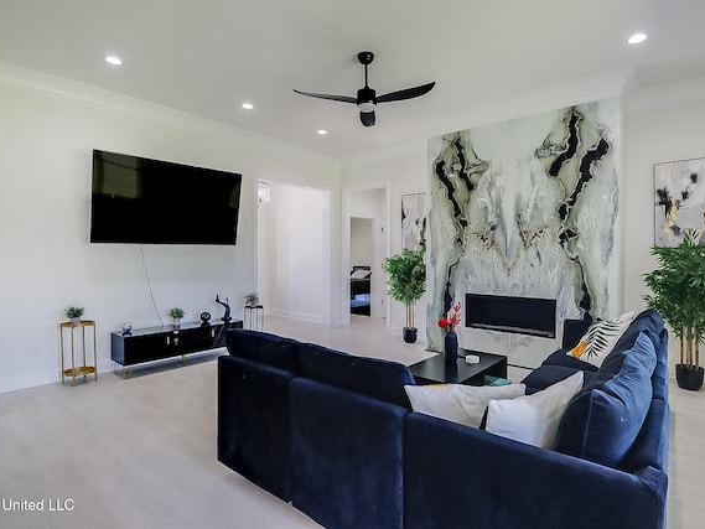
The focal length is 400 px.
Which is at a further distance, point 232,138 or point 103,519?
point 232,138

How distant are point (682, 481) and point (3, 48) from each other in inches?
244

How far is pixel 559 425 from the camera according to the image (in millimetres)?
1345

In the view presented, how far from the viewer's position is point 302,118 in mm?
5302

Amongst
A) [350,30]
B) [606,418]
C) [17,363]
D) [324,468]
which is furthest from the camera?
[17,363]

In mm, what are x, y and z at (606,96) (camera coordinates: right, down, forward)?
(2698, -1789, 4168)

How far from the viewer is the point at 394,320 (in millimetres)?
7027

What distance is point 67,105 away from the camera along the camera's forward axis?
14.4ft

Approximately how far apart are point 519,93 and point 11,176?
5455mm

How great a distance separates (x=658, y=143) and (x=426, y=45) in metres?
3.04

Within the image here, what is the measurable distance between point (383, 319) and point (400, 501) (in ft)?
23.1

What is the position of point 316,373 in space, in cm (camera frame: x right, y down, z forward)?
(-18, 54, 199)

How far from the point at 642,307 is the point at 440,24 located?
3852 mm

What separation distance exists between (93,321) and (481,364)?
4167mm

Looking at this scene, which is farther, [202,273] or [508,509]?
[202,273]

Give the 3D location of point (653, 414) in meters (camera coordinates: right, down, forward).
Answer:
(1.15, 0.57, 1.50)

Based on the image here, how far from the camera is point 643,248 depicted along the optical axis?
4.52m

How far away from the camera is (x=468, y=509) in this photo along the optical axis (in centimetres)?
139

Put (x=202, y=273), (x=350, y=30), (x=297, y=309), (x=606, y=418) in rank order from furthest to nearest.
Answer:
(x=297, y=309) > (x=202, y=273) > (x=350, y=30) > (x=606, y=418)

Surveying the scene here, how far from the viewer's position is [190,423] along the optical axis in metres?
3.24

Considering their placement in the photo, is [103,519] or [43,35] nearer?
[103,519]

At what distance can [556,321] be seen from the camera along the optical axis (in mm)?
4639

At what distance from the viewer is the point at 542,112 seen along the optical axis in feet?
15.2
